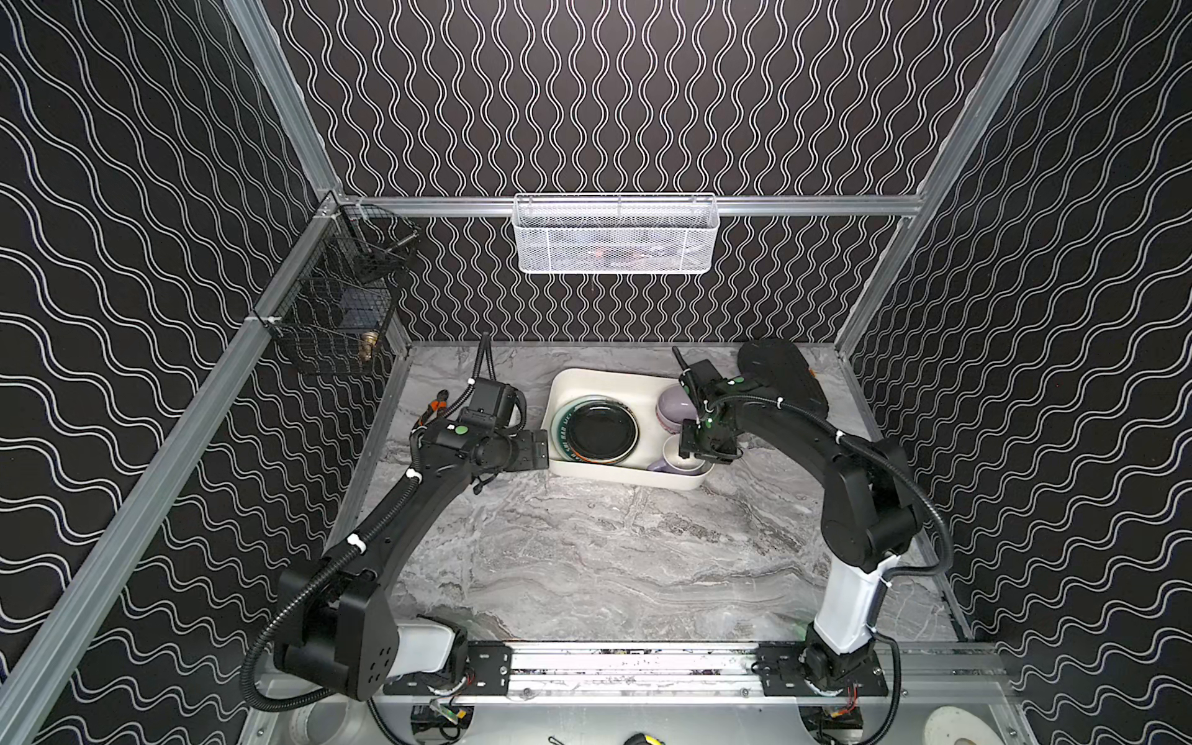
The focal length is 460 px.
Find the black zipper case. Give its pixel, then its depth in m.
(790, 362), 1.110 m
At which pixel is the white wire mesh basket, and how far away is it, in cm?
(672, 238), 96.3 cm
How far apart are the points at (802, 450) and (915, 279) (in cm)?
67.8
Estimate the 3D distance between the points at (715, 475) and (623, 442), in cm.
21.0
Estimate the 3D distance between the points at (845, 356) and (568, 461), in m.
0.836
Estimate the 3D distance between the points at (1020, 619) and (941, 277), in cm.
60.9
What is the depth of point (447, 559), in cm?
87.7
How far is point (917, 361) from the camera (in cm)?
97.2
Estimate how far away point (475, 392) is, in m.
0.655
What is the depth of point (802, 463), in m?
0.579
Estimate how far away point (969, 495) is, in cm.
82.5
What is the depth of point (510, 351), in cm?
121.1
